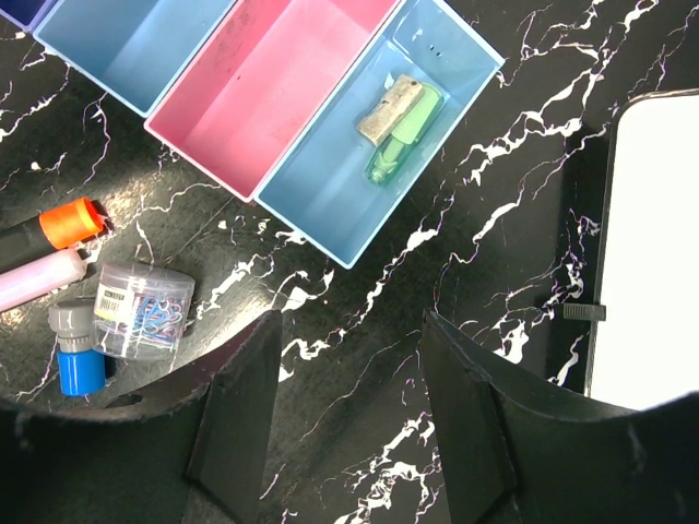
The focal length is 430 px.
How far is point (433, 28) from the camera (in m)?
0.29
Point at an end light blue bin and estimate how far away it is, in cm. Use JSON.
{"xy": [319, 190], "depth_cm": 33.0}
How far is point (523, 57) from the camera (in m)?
0.35
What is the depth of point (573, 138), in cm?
36.1
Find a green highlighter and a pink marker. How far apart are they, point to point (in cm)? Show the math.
Green highlighter: pixel (397, 147), depth ≈ 32.0 cm
Pink marker: pixel (27, 283), depth ≈ 29.6 cm
Offset across the image ≈ 27.9 cm
Depth offset = 32.0 − 29.6 = 2.4 cm
Total distance = √(offset across the image² + depth offset²) = √(27.9² + 2.4²) = 28.0 cm
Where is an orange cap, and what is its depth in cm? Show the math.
Location: (71, 223)
Edges: (64, 206), (78, 241)
Span in pixels = √((78 − 64)² + (241 − 206)²) = 38 px
Real span ≈ 2.6 cm
Depth = focal length × real span ÷ span in pixels = 430 × 2.6 ÷ 38 = 29.4 cm
